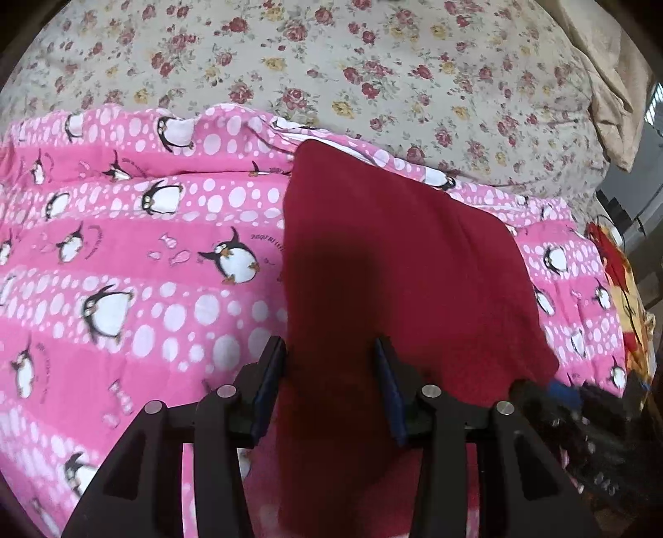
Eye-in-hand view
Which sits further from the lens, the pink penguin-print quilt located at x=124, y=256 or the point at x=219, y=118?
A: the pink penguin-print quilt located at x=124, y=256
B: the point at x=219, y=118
B
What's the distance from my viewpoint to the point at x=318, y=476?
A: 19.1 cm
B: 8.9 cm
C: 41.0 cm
B
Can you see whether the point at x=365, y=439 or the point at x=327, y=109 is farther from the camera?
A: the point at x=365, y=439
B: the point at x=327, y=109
B
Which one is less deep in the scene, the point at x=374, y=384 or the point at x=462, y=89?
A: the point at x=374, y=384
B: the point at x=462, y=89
A
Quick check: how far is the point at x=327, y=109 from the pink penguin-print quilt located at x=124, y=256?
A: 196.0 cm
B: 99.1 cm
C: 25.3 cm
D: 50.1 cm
C
